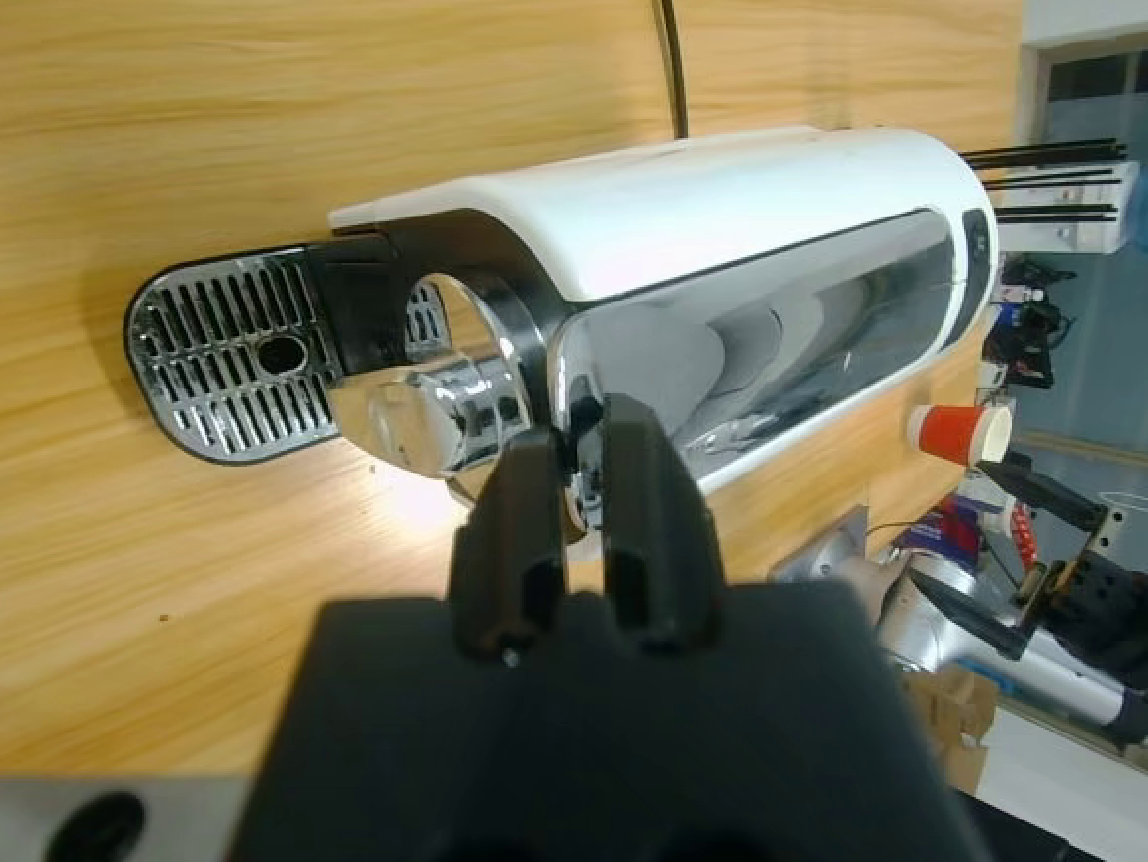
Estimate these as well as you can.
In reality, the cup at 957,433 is 6.6 cm wide.
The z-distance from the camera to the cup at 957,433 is 68.3 cm.
